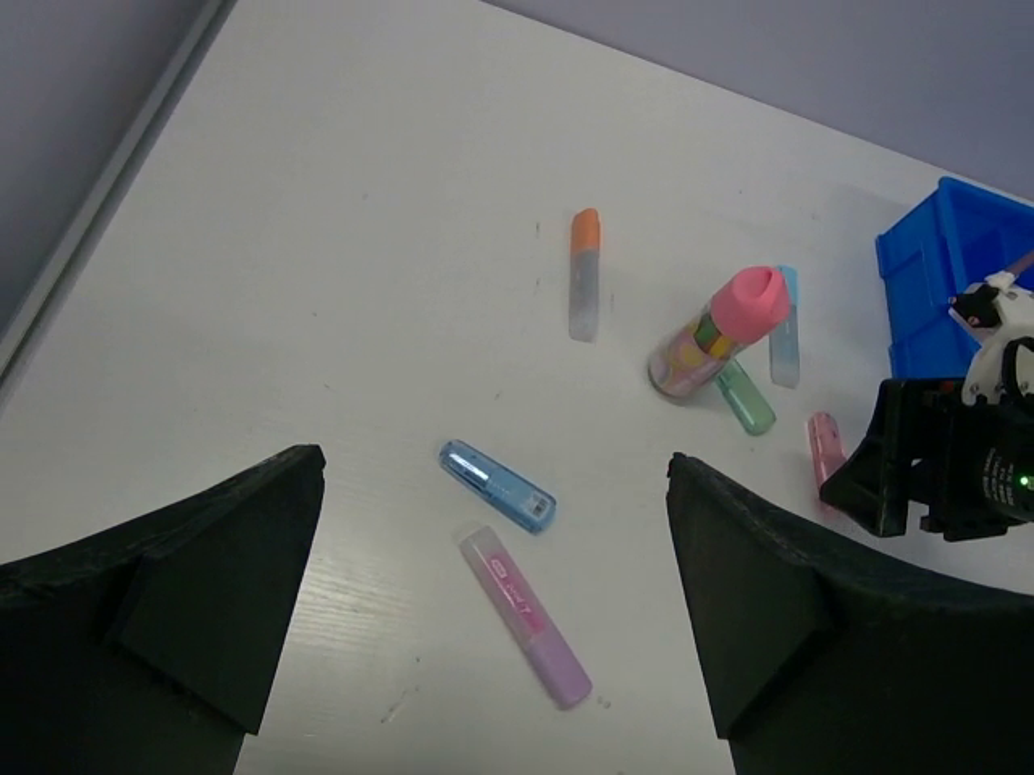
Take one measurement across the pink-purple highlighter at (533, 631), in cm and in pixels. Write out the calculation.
Actual span: about 11.8 cm
Endpoints: (471, 534), (579, 703)
Span in pixels = sqrt((579 - 471)^2 + (703 - 534)^2) = 201 px
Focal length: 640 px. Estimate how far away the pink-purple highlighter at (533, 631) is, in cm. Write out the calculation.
Distance = focal length * actual span / span in pixels = 640 * 11.8 / 201 = 37.6 cm
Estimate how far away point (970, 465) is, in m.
0.36
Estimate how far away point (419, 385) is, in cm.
44.3
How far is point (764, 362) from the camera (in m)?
0.53
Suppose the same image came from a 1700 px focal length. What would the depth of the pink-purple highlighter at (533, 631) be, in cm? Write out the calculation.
Distance = focal length * actual span / span in pixels = 1700 * 11.8 / 201 = 99.8 cm
